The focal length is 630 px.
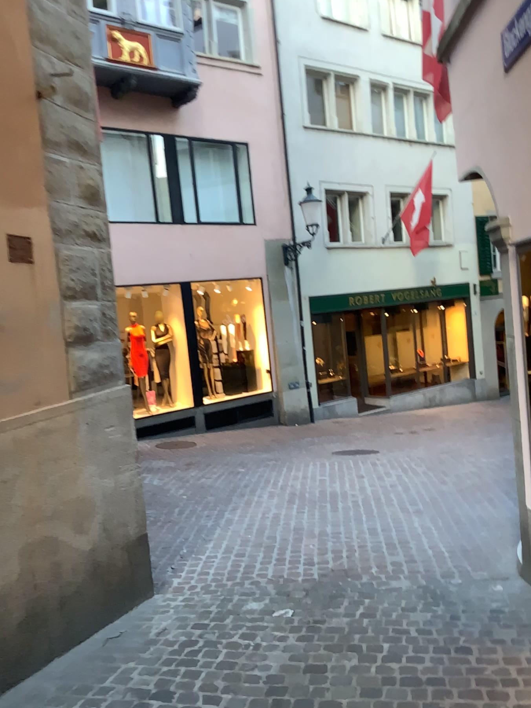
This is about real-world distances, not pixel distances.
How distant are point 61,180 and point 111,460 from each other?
5.41 feet

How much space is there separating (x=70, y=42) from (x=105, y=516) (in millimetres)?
2797

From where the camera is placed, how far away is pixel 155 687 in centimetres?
286

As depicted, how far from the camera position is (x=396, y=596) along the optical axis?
373cm

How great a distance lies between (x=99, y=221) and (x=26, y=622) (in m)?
2.25

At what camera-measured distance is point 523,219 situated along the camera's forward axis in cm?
342

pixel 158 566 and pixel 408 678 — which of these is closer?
pixel 408 678

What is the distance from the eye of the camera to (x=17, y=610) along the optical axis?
2954mm

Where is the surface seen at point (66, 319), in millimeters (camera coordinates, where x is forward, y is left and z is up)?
(3486, 1103, 194)

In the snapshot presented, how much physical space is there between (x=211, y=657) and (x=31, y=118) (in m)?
2.87

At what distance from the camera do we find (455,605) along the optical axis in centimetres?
354

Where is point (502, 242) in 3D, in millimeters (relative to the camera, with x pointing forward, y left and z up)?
(3646, -1390, 651)

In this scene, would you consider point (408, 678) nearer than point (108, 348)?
Yes

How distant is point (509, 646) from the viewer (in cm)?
297

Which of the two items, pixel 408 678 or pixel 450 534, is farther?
pixel 450 534

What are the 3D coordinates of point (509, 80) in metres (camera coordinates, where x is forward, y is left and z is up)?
(3.30, -1.29, 1.45)

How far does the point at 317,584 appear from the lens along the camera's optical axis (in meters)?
4.00

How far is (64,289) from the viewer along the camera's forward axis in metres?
3.47

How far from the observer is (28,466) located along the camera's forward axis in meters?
3.10

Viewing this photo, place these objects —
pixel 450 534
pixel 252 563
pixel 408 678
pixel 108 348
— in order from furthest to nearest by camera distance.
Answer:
1. pixel 450 534
2. pixel 252 563
3. pixel 108 348
4. pixel 408 678

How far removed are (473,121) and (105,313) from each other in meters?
2.69

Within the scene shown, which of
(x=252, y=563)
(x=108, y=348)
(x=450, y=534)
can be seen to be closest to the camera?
(x=108, y=348)

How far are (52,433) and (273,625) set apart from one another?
62.1 inches
